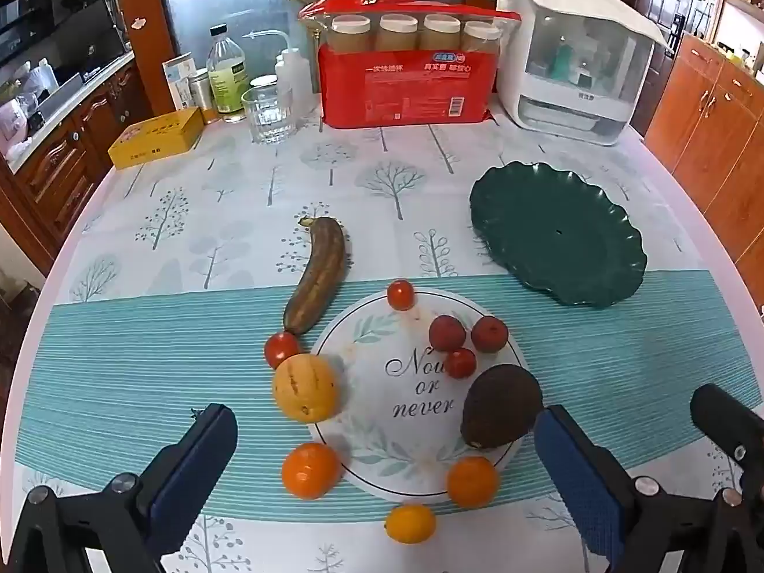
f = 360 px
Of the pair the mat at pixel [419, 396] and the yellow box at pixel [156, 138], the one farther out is the yellow box.
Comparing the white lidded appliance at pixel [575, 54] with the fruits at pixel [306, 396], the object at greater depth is the white lidded appliance.
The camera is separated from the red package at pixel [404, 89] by 0.480m.
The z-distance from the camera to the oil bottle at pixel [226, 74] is 0.493m.
